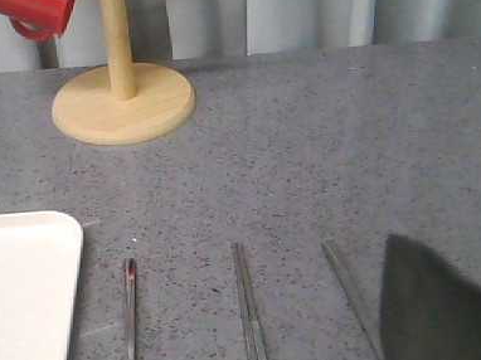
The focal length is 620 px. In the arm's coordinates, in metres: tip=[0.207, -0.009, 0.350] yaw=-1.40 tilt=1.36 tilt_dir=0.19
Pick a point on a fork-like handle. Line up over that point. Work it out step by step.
Fork-like handle: pixel (129, 350)
Spot straight below the gripper: below the image
Error right in the image ≈ -0.060 m
Error up in the image ≈ 0.179 m
Image right, in the arm's axes = (cos(yaw), sin(yaw)) = (cos(-1.40), sin(-1.40)) = (0.170, -0.985)
Image up, in the arm's axes = (-sin(yaw), cos(yaw)) = (0.985, 0.170)
Move = error right · image right + error up · image up = -0.060 · (0.170, -0.985) + 0.179 · (0.985, 0.170) = (0.166, 0.090) m
Target = tip + move = (0.207, -0.009) + (0.166, 0.090) = (0.373, 0.081) m
Length of the move = √(0.166² + 0.090²) = 0.189 m
Lined up before the move (within 0.02 m)? 0.189 ≥ 0.02, so no
